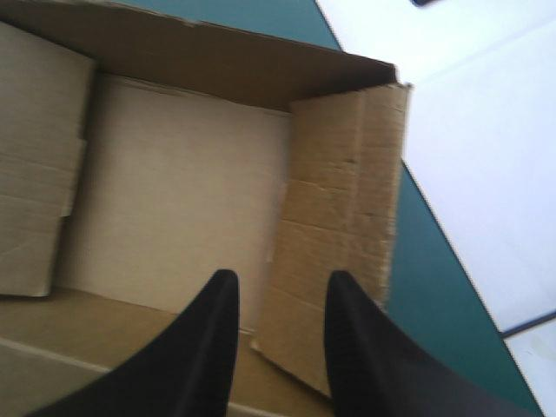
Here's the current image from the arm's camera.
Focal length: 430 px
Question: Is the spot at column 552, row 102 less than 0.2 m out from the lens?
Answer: Nope.

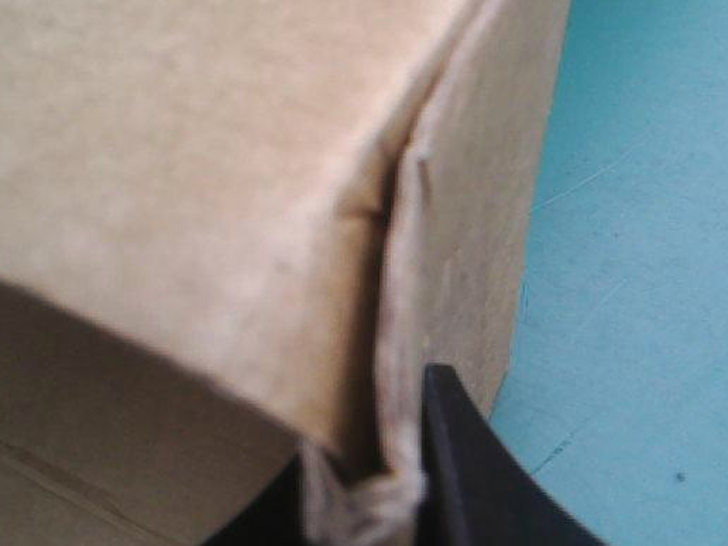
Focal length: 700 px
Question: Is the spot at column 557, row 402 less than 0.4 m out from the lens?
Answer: Yep.

